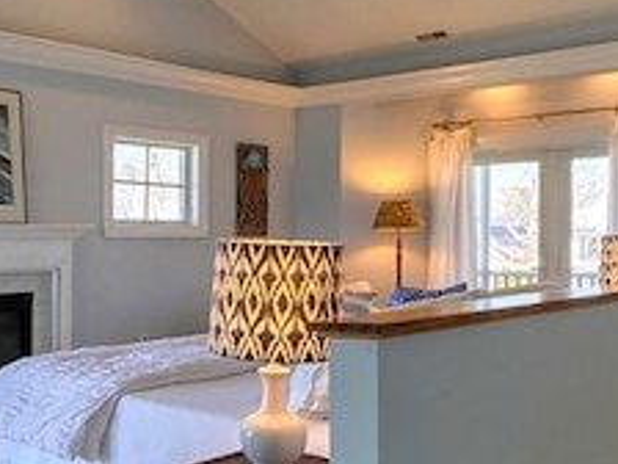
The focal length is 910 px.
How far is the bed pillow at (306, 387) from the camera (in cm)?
296.9
